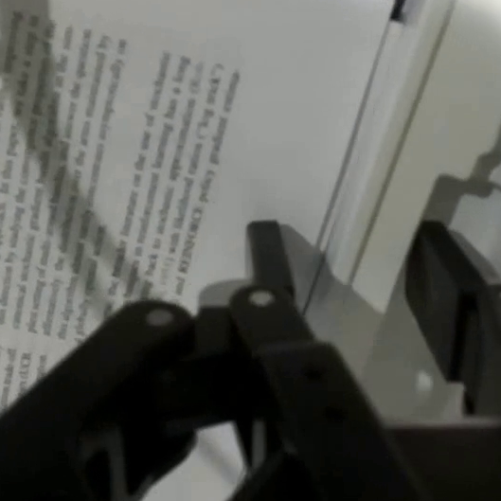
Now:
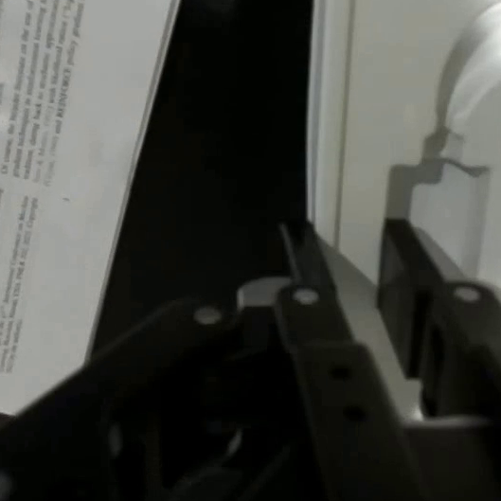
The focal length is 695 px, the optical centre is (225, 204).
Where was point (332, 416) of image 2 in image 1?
on the gripper
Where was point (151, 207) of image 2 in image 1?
hidden
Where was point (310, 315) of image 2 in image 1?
on the gripper
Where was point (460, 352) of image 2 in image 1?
on the gripper
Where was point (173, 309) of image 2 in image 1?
on the gripper
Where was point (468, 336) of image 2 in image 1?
on the gripper
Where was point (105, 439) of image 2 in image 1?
on the gripper
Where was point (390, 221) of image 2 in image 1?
moved
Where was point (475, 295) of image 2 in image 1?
on the gripper
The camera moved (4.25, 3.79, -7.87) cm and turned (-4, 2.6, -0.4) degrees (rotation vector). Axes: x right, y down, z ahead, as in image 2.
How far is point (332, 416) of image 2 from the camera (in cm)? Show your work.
In image 1: it moves with the camera, so can't triangulate
Depth by eye ≈ 8.9 cm
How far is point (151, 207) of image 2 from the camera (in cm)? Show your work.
In image 1: hidden, so can't triangulate
Depth by eye ≈ 27.4 cm
